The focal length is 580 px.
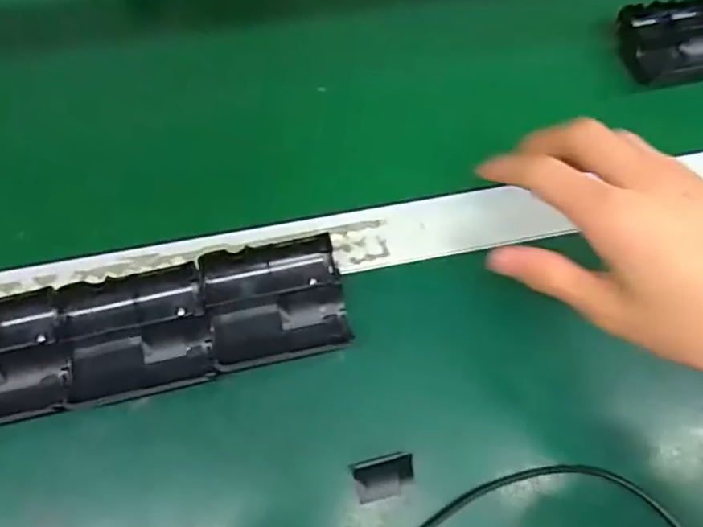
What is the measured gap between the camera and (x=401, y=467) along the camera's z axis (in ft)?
1.046

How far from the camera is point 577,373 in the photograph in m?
0.358

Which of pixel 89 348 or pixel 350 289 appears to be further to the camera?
pixel 350 289

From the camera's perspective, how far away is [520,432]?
1.167 ft

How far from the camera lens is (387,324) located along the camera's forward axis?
0.365 m

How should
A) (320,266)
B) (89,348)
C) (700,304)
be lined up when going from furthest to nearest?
(320,266)
(89,348)
(700,304)

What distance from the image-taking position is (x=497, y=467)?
13.93 inches

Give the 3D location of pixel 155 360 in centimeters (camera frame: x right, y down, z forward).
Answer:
(-11.0, 5.5, 31.9)

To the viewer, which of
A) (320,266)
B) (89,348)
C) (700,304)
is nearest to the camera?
(700,304)

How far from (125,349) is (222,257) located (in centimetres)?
7.5

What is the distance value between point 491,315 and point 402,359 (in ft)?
0.197

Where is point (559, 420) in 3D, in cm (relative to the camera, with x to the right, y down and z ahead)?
(11.9, 9.0, 35.4)

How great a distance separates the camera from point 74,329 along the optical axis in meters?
0.314

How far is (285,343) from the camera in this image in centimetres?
33.4

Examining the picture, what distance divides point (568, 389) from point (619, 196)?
13.9cm

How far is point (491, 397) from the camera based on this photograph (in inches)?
14.19

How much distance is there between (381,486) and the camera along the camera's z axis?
1.050 ft

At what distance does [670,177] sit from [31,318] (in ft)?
1.077

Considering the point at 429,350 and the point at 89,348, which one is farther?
the point at 429,350

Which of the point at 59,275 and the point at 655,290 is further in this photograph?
the point at 59,275

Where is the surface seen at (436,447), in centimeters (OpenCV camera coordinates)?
(4.9, 11.0, 36.0)

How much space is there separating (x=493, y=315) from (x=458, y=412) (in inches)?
2.42
